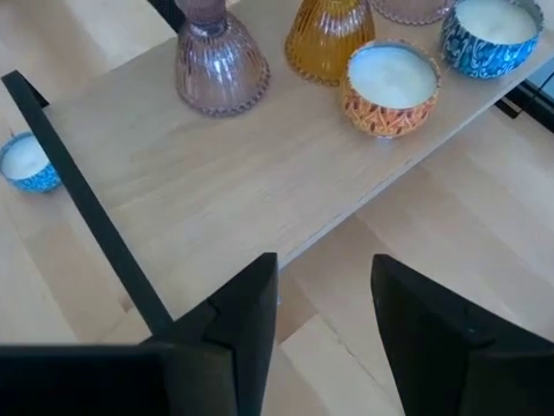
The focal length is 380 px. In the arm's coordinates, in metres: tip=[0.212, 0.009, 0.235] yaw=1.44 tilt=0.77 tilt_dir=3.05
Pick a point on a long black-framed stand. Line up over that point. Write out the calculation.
Long black-framed stand: pixel (271, 198)
Where the gripper would land: (317, 339)
Gap right in the image ≈ -0.030 m
Gap up in the image ≈ 0.073 m
Image right, in the arm's axes = (cos(yaw), sin(yaw)) = (cos(1.44), sin(1.44)) = (0.130, 0.991)
Image up, in the arm's axes = (-sin(yaw), cos(yaw)) = (-0.991, 0.130)
Move = gap right × image right + gap up × image up = -0.030 × (0.130, 0.991) + 0.073 × (-0.991, 0.130) = (-0.076, -0.020) m
Target = tip + move = (0.212, 0.009) + (-0.076, -0.020) = (0.136, -0.011) m
Length of the move = √((-0.076)² + (-0.020)²) = 0.079 m
Lined up before the move (within 0.02 m)? 0.079 ≥ 0.02, so no
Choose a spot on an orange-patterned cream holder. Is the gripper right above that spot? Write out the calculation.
Orange-patterned cream holder: pixel (390, 84)
Where the gripper would land: (317, 339)
Gap right in the image ≈ 0.045 m
Gap up in the image ≈ 0.134 m
Image right, in the arm's axes = (cos(yaw), sin(yaw)) = (cos(1.44), sin(1.44)) = (0.130, 0.991)
Image up, in the arm's axes = (-sin(yaw), cos(yaw)) = (-0.991, 0.130)
Move = gap right × image right + gap up × image up = 0.045 × (0.130, 0.991) + 0.134 × (-0.991, 0.130) = (-0.127, 0.062) m
Target = tip + move = (0.212, 0.009) + (-0.127, 0.062) = (0.085, 0.071) m
Length of the move = √((-0.127)² + 0.062²) = 0.141 m
Lined up (within 0.02 m)? 0.141 ≥ 0.02, so no
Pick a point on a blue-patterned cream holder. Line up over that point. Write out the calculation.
Blue-patterned cream holder: pixel (491, 32)
Where the gripper would land: (317, 339)
Gap right in the image ≈ 0.115 m
Gap up in the image ≈ 0.177 m
Image right, in the arm's axes = (cos(yaw), sin(yaw)) = (cos(1.44), sin(1.44)) = (0.130, 0.991)
Image up, in the arm's axes = (-sin(yaw), cos(yaw)) = (-0.991, 0.130)
Move = gap right × image right + gap up × image up = 0.115 × (0.130, 0.991) + 0.177 × (-0.991, 0.130) = (-0.160, 0.137) m
Target = tip + move = (0.212, 0.009) + (-0.160, 0.137) = (0.052, 0.146) m
Length of the move = √((-0.160)² + 0.137²) = 0.211 m
Lined up before the move (within 0.02 m)? 0.211 ≥ 0.02, so no
